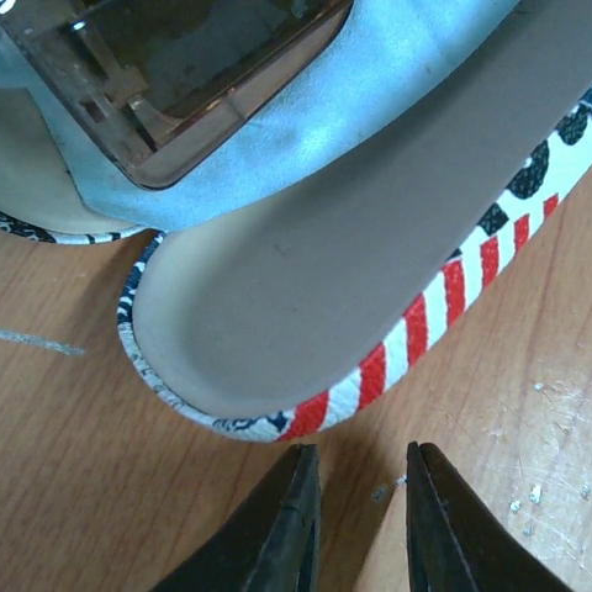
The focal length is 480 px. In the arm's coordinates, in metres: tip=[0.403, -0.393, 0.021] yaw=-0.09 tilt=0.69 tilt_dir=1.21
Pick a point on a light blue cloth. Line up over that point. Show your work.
Light blue cloth: pixel (373, 86)
Going straight down, the gripper lands at: (356, 470)
Gap right in the image: about 0.000 m
Gap up in the image: about 0.079 m
Image right, in the arm's axes = (cos(yaw), sin(yaw)) = (cos(-0.09), sin(-0.09)) = (0.996, -0.090)
Image up, in the arm's axes = (-sin(yaw), cos(yaw)) = (0.090, 0.996)
Move = gap right * image right + gap up * image up = 0.000 * (0.996, -0.090) + 0.079 * (0.090, 0.996) = (0.007, 0.079) m
New position = tip + move = (0.403, -0.393) + (0.007, 0.079) = (0.410, -0.314) m
Length of the move = sqrt(0.007^2 + 0.079^2) = 0.079 m
Already lined up (within 0.02 m)? 0.079 >= 0.02, so no
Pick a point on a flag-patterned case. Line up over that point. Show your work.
Flag-patterned case: pixel (453, 290)
Going straight down, the gripper lands at: (356, 470)
Gap right in the image: about 0.004 m
Gap up in the image: about 0.027 m
Image right, in the arm's axes = (cos(yaw), sin(yaw)) = (cos(-0.09), sin(-0.09)) = (0.996, -0.090)
Image up, in the arm's axes = (-sin(yaw), cos(yaw)) = (0.090, 0.996)
Move = gap right * image right + gap up * image up = 0.004 * (0.996, -0.090) + 0.027 * (0.090, 0.996) = (0.006, 0.027) m
New position = tip + move = (0.403, -0.393) + (0.006, 0.027) = (0.409, -0.366) m
Length of the move = sqrt(0.006^2 + 0.027^2) = 0.028 m
Already lined up (within 0.02 m)? 0.028 >= 0.02, so no
